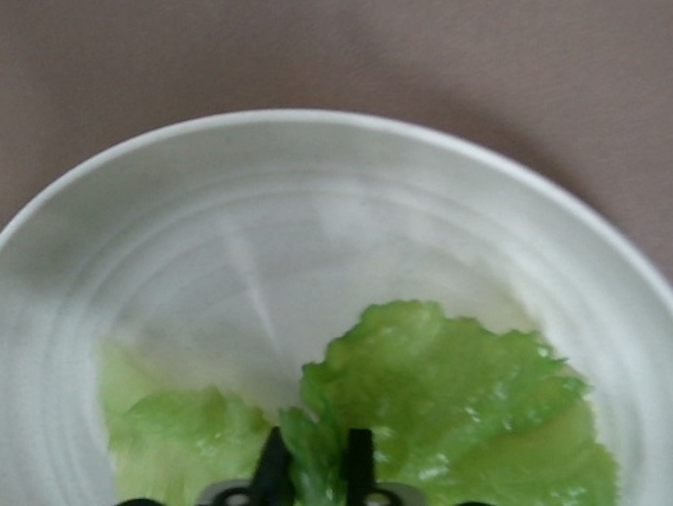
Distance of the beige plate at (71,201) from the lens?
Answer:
It's roughly 137 millimeters from the lens.
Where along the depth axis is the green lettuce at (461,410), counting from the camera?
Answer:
Roughly 139 millimeters from the viewpoint.
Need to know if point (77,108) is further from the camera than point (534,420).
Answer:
Yes.
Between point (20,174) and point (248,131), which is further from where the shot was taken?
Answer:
Point (20,174) lies farther out.
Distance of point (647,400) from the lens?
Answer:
It's roughly 136 millimeters from the lens.
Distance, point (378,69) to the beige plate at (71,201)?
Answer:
It comes to 85 millimeters.
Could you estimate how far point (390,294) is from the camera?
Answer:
The depth is 154 millimeters.
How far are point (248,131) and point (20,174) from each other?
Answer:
Roughly 91 millimeters.
